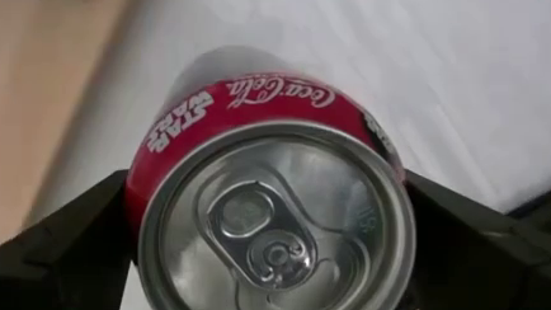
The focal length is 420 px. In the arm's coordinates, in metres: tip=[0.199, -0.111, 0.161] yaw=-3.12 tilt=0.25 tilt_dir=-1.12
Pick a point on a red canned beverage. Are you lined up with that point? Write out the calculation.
Red canned beverage: at (268, 206)
Where the gripper would land: (264, 199)
Gap right in the picture ≈ 0.001 m
Gap up in the picture ≈ 0.006 m
Picture right, in the arm's axes = (cos(yaw), sin(yaw)) = (cos(-3.12), sin(-3.12)) = (-1.000, -0.022)
Picture up, in the arm's axes = (-sin(yaw), cos(yaw)) = (0.022, -1.000)
Move = gap right * picture right + gap up * picture up = 0.001 * (-1.000, -0.022) + 0.006 * (0.022, -1.000) = (-0.001, -0.006) m
Target = tip + move = (0.199, -0.111) + (-0.001, -0.006) = (0.198, -0.117) m
Length of the move = sqrt((-0.001)^2 + (-0.006)^2) = 0.006 m
Lined up (within 0.02 m)? 0.006 < 0.02, so yes
